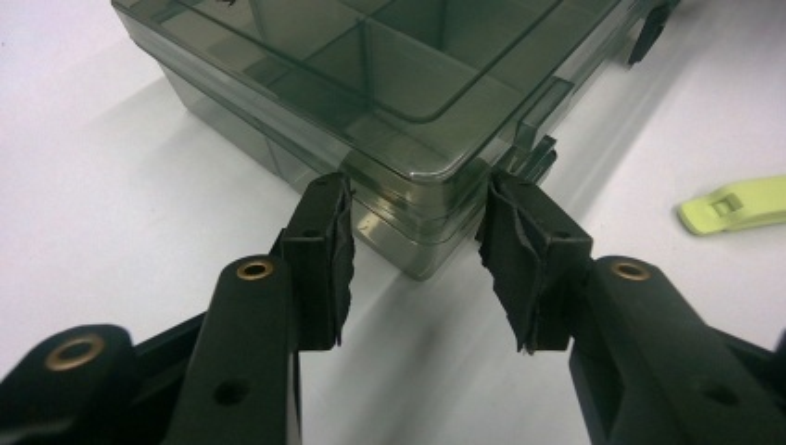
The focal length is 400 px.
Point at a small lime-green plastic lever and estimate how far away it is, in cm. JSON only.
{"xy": [746, 204], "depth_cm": 12.8}
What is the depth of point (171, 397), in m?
0.060
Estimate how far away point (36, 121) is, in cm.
16.5
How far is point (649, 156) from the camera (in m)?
0.153
